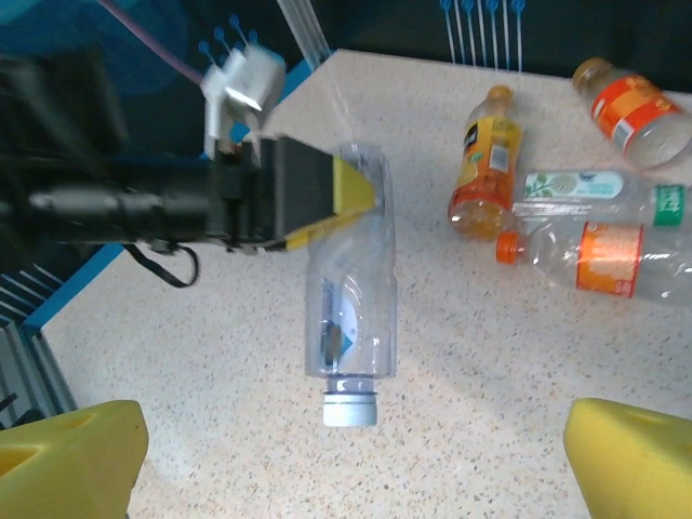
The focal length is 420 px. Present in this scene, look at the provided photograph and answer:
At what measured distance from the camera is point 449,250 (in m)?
0.452

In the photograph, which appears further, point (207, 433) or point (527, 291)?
point (207, 433)

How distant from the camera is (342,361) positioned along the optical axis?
24.4 centimetres

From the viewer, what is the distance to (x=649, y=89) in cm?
40.2

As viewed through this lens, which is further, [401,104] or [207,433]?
[401,104]

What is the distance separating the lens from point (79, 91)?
0.693 feet

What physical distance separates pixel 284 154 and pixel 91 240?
13.4cm

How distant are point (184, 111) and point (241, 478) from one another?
608mm

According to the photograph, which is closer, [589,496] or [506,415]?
[589,496]

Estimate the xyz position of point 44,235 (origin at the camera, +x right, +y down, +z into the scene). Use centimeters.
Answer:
(-18.2, -1.7, 25.1)

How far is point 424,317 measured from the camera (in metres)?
0.418

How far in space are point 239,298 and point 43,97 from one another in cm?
34.3

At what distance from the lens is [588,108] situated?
467 mm

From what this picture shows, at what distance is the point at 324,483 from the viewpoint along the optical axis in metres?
0.360

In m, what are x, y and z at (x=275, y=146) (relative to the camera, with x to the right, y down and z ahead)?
(-0.042, -0.068, 0.244)

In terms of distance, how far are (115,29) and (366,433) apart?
66.1cm

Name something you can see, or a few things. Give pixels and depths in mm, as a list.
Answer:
- orange juice bottle [483,162]: 422 mm

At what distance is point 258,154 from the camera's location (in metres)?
0.245
